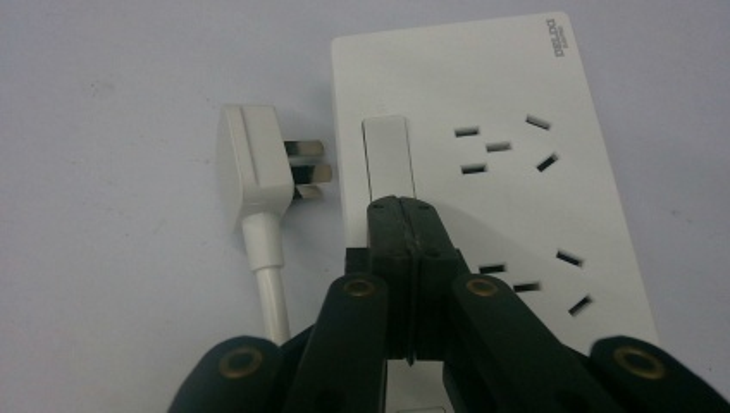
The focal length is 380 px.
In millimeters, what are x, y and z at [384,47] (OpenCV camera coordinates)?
(7, -55, 130)

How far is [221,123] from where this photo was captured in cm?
12.1

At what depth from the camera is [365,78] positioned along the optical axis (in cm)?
12.8

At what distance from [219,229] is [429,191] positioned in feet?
0.27

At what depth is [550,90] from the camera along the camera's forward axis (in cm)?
12.2

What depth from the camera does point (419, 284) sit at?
7.2 centimetres

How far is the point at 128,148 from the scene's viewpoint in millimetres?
153

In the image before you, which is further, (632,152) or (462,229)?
(632,152)

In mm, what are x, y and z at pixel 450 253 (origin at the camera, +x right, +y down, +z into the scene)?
(16, 9, 71)

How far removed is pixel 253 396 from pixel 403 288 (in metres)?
0.03

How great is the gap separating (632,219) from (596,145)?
0.04 m

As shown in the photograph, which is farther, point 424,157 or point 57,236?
point 57,236

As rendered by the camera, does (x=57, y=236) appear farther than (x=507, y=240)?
Yes

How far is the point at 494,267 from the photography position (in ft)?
0.36

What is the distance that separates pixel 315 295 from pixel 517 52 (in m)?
0.11

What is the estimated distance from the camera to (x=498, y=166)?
11.7cm

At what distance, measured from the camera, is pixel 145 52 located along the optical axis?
0.16 meters

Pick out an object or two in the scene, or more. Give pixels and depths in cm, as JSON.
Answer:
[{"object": "white plug", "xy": [253, 169], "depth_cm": 11.0}, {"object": "white power strip", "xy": [481, 172], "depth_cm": 11.7}, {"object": "rocker switch", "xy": [388, 159], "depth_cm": 12.0}]
